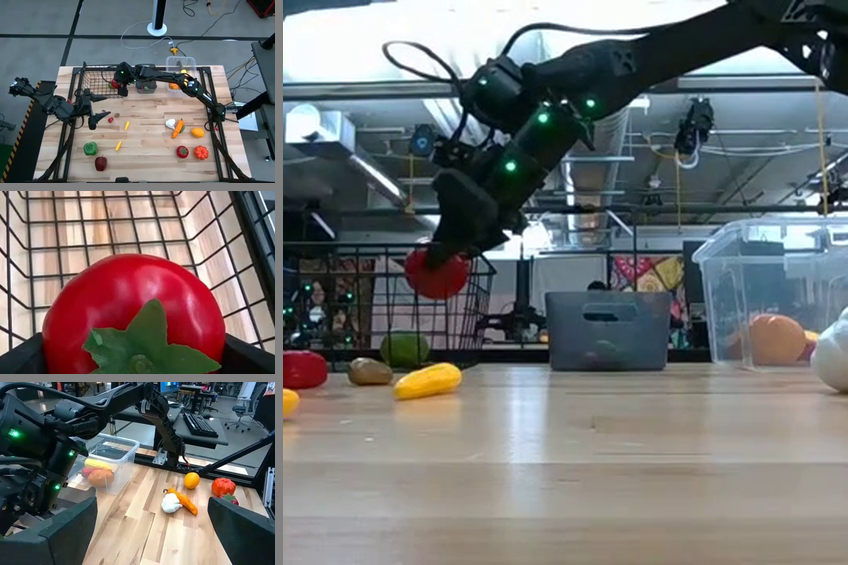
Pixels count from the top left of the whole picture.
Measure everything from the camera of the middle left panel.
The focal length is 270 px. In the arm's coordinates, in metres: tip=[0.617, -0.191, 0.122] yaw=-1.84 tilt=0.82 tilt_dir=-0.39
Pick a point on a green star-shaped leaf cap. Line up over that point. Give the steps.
Green star-shaped leaf cap: at (133, 340)
Spot straight below the gripper: (138, 347)
Offset right in the picture ≈ -0.008 m
Offset up in the picture ≈ -0.006 m, after correcting for the viewing angle (in raw pixels, the point is above the landing spot)
Picture right, in the arm's axes = (cos(yaw), sin(yaw)) = (cos(-1.84), sin(-1.84)) = (-0.266, -0.964)
Picture up, in the arm's axes = (-sin(yaw), cos(yaw)) = (0.964, -0.266)
Move = offset right * picture right + offset up * picture up = -0.008 * (-0.266, -0.964) + (-0.006) * (0.964, -0.266) = (-0.004, 0.009) m
Goal = tip + move = (0.617, -0.191) + (-0.004, 0.009) = (0.613, -0.182) m
Length of the move = sqrt((-0.004)^2 + 0.009^2) = 0.010 m
Lined up before the move (within 0.02 m)? 0.010 < 0.02, so yes
